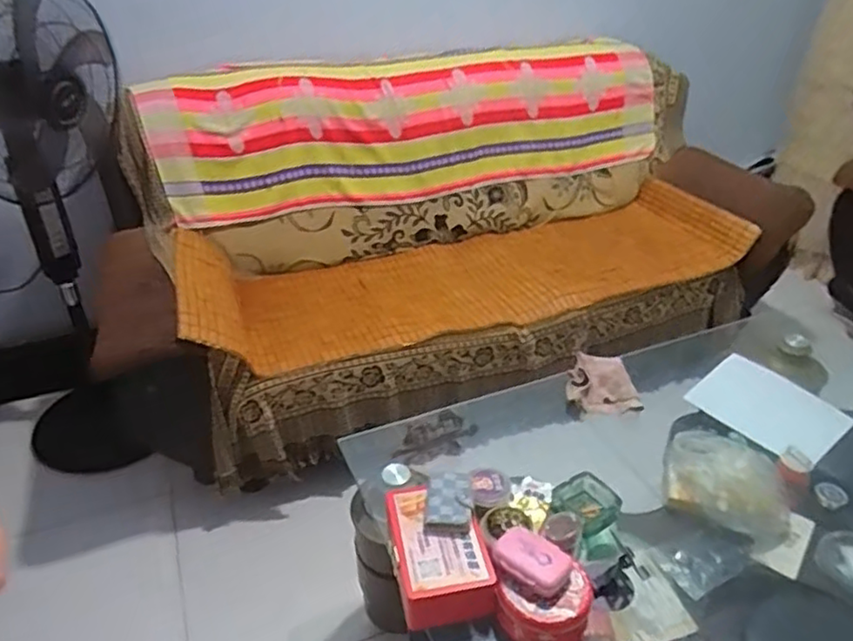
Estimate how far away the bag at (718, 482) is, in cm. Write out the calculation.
Edges: (663, 454), (790, 512)
Physical size ≈ 28.2 cm
Size in pixels = √((790 − 663)² + (512 − 454)²) = 140 px
Focal length ≈ 650 px
Distance = focal length × physical size / size in pixels = 650 × 28.2 / 140 = 130.9 cm
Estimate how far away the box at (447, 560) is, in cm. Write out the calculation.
Edges: (423, 485), (452, 624)
Physical size ≈ 21.7 cm
Size in pixels = √((452 − 423)² + (624 − 485)²) = 142 px
Distance = focal length × physical size / size in pixels = 650 × 21.7 / 142 = 99.3 cm
